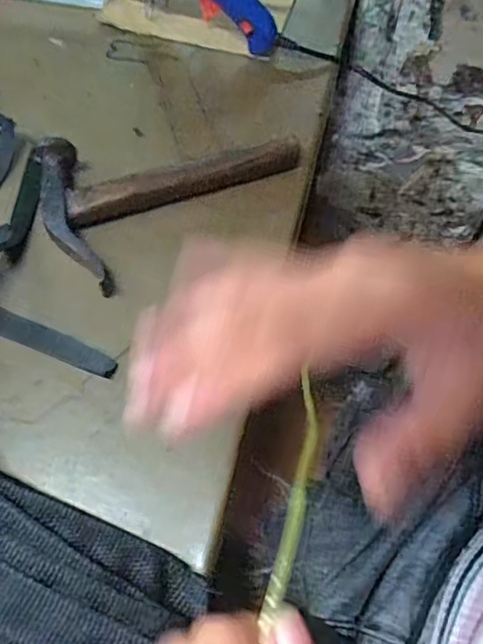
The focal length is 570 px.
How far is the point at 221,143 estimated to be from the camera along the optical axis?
431 millimetres

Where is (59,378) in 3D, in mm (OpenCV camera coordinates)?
(-110, 34, 335)

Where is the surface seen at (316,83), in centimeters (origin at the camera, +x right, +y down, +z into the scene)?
(5.9, -19.2, 45.5)

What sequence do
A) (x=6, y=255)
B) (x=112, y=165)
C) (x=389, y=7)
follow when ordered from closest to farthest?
(x=6, y=255), (x=112, y=165), (x=389, y=7)

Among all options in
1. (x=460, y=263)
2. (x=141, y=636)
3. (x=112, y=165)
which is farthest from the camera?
(x=112, y=165)

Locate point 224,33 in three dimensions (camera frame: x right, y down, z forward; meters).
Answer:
(-0.016, -0.251, 0.483)

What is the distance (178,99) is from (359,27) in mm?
235

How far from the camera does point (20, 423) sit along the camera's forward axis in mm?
323

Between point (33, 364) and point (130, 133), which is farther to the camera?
point (130, 133)

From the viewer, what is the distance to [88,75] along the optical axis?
464mm

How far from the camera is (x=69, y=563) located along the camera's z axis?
0.24 m

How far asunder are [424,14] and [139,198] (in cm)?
29.5

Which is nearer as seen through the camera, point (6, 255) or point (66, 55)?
point (6, 255)

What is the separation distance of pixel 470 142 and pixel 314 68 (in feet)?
0.66

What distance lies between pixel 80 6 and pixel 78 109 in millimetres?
125

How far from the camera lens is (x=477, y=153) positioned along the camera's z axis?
0.58 metres

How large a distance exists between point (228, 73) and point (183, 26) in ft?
0.24

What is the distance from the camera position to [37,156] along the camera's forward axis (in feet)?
1.27

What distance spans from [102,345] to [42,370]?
39 mm

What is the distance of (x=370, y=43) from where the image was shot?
0.57m

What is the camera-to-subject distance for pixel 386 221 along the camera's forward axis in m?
0.70

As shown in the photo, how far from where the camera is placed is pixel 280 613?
16.5cm

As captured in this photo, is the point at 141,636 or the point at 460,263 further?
the point at 141,636
